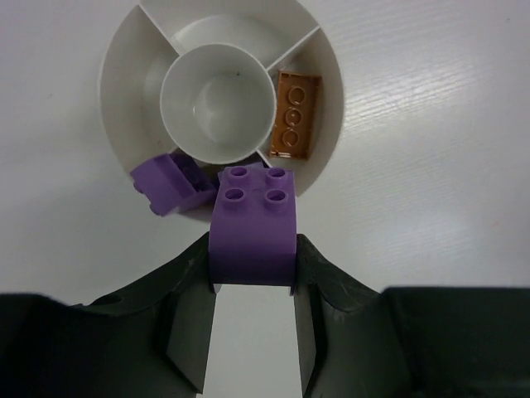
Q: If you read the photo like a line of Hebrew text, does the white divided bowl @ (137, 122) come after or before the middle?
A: After.
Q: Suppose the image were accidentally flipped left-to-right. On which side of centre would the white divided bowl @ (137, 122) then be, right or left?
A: Right.
